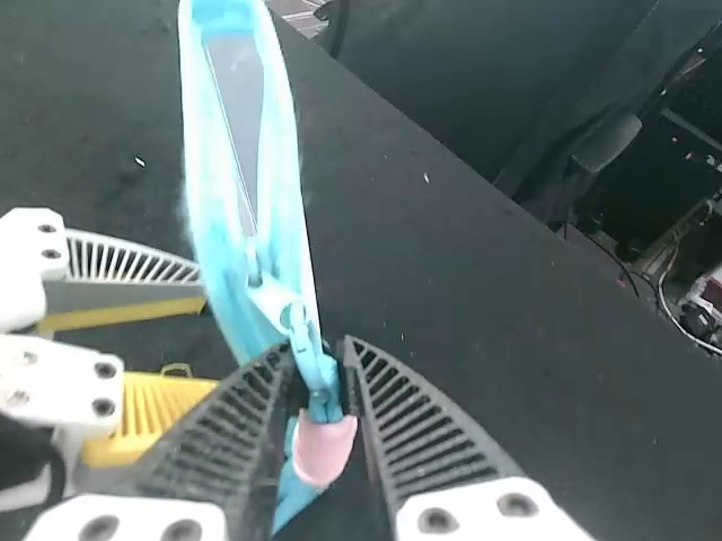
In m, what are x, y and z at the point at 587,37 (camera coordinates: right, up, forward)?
(0.245, 0.241, 0.542)

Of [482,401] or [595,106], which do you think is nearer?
[482,401]

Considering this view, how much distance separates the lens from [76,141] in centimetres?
37.5

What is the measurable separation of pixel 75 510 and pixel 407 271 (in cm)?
32.3

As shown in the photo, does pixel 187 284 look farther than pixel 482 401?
No

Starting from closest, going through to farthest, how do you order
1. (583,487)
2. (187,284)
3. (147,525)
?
(147,525)
(187,284)
(583,487)

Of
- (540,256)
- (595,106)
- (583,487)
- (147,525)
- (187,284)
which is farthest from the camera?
(595,106)

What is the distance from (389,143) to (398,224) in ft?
0.315

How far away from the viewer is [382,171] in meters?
0.441

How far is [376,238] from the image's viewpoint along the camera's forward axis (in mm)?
395

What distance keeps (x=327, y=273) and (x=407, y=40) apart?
0.418m

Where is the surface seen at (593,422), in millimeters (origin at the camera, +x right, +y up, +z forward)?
(161, -106, 347)

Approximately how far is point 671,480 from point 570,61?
43.0 centimetres

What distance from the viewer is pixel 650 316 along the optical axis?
0.415m

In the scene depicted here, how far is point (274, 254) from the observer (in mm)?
138

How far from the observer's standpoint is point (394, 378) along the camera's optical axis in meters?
0.110

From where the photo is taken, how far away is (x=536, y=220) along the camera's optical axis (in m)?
0.451

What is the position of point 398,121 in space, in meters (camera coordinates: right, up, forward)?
(0.042, 0.138, 0.487)

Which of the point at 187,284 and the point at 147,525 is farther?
the point at 187,284

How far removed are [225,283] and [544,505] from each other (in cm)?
9.9

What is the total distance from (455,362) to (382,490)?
10.75 inches

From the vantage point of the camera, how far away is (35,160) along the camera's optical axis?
0.356 meters

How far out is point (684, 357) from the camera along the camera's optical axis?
39.7cm
